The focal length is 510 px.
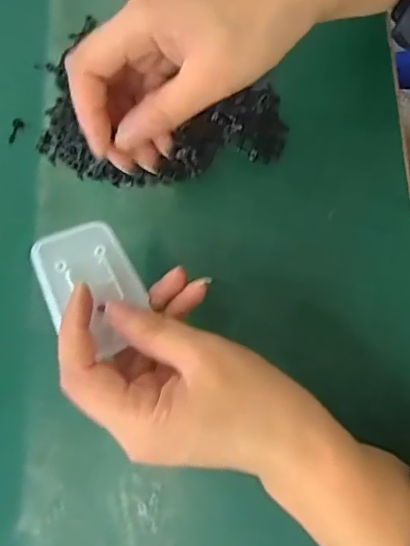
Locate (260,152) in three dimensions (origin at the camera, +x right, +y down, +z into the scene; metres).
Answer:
(0.037, -0.082, 0.334)

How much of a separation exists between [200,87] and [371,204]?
149 millimetres

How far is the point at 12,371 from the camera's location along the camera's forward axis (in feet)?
1.14

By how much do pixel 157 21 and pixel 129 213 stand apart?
149 mm

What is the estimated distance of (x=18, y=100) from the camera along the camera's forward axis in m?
0.36

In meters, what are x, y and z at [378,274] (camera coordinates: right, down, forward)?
(0.109, 0.000, 0.320)

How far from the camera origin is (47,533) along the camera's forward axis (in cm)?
34.8

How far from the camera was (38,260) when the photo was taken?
27.8cm

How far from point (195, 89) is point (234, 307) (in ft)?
0.47

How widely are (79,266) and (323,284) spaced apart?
146mm

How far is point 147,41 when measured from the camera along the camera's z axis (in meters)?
0.22

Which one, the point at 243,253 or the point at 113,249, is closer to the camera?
the point at 113,249

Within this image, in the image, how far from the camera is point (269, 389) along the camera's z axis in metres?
0.25

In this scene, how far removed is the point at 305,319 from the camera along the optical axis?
0.32m

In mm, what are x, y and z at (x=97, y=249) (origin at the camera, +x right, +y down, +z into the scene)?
(-56, -15, 289)

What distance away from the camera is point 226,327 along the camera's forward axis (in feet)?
1.07

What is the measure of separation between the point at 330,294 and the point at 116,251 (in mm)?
133

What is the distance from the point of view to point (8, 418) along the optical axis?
13.60 inches

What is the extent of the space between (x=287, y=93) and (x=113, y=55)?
0.15 m
